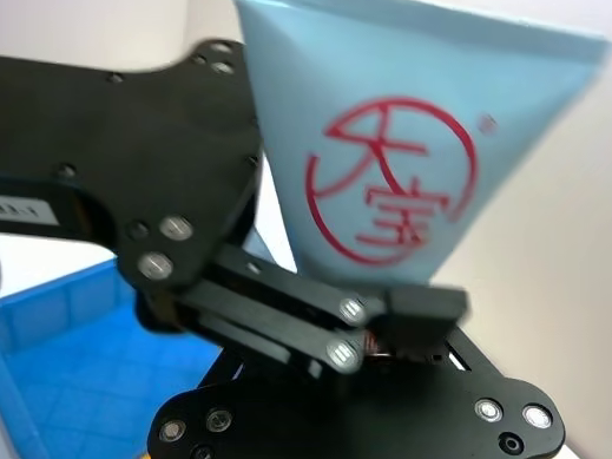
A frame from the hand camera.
In the real scene, the spot at pixel x=234, y=312 and the spot at pixel x=420, y=323 are separated by 4.9 cm, point to point.
From the spot at pixel x=512, y=13 to the spot at pixel x=217, y=320 it is 42.9 cm.
Looking at the spot at pixel x=350, y=19 and the spot at pixel x=420, y=323, the one further back is the spot at pixel x=420, y=323.
Comparing the spot at pixel x=217, y=320 with the spot at pixel x=178, y=10, the nearer to the camera is the spot at pixel x=217, y=320.
Of the spot at pixel x=512, y=13 and the spot at pixel x=183, y=183, the one in front from the camera's view is the spot at pixel x=183, y=183.
The camera is separated from the spot at pixel x=234, y=312 by 9.2 cm.
